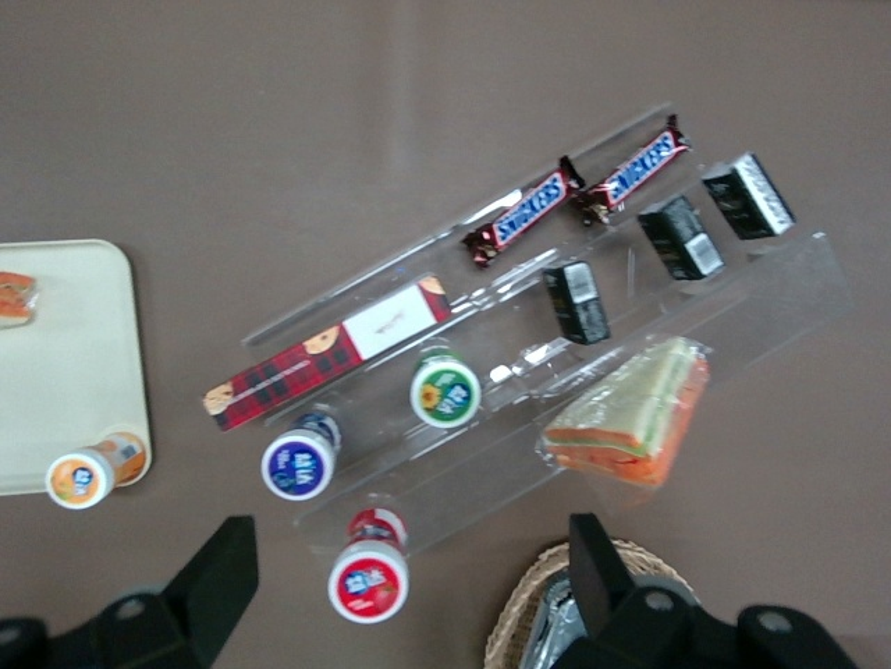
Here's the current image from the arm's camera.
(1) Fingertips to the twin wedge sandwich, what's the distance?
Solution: About 258 millimeters
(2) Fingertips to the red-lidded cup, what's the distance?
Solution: About 254 millimeters
